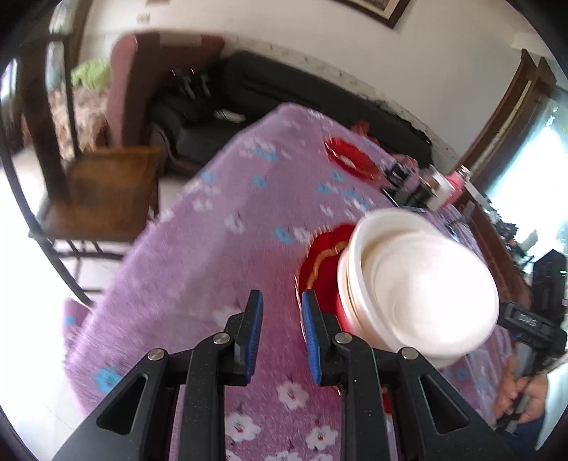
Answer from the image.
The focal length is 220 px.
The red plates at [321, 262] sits 20.8 centimetres from the camera.
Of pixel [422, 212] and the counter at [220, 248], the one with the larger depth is pixel [422, 212].
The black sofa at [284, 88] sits 140.7 centimetres from the camera.
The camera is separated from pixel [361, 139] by 76.6 centimetres.
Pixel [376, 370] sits 5.6 centimetres from the camera.
